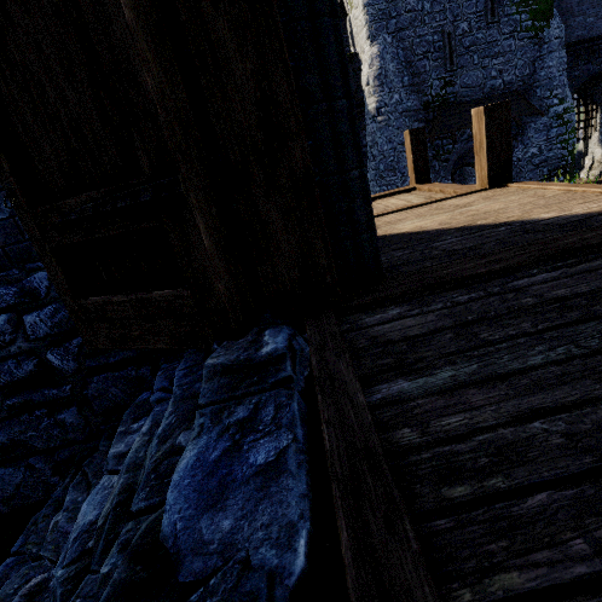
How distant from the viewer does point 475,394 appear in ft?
4.02

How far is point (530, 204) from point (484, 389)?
3108 millimetres

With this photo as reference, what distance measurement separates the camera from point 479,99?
69.8ft

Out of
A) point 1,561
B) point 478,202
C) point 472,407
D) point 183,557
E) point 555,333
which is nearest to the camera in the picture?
point 183,557

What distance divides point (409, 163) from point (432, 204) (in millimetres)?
3428

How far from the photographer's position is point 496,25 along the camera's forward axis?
20476 millimetres

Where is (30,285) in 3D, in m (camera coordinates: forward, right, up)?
(2.98, -1.95, 0.10)

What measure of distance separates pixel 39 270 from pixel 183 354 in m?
1.30

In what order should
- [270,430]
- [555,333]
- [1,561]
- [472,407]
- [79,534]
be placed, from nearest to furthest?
[472,407]
[270,430]
[555,333]
[79,534]
[1,561]

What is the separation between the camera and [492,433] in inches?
41.1

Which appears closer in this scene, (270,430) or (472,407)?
(472,407)

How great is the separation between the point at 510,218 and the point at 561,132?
936 inches

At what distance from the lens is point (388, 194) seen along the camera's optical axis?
790 cm

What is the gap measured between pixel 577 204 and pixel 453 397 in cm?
292

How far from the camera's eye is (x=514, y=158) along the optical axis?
22406mm

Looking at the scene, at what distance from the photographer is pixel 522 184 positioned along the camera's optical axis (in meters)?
4.58

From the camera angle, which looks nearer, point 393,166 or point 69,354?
point 69,354

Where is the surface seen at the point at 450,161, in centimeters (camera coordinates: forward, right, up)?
(2229, 864, 794)

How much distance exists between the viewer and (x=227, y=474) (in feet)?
3.99

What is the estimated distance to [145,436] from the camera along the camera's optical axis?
2116mm

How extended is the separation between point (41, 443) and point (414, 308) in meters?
2.83

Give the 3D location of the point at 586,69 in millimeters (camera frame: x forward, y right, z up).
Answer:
(24189, 17999, 14438)

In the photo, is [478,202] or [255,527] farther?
[478,202]
